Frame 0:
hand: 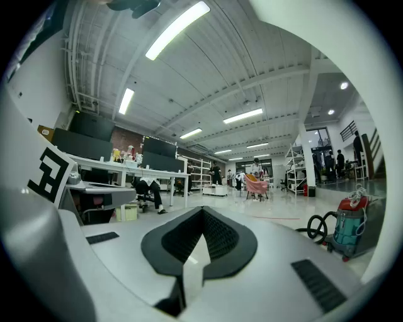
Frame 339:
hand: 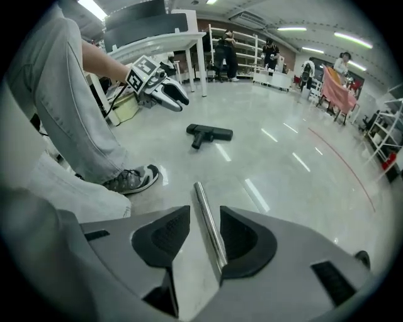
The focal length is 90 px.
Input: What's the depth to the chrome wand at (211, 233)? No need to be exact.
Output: 0.2 meters
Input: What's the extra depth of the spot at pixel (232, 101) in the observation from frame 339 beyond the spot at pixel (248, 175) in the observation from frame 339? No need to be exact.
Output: 0.5 meters
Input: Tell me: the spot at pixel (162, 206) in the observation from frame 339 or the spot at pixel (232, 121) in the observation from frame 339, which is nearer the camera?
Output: The spot at pixel (162, 206) in the observation from frame 339
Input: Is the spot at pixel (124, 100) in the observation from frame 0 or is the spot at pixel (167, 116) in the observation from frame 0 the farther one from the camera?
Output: The spot at pixel (167, 116) in the observation from frame 0
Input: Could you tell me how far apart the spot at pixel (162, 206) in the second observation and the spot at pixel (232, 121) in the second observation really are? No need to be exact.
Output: 0.6 meters
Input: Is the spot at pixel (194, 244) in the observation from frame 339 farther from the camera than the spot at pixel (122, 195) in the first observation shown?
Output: Yep
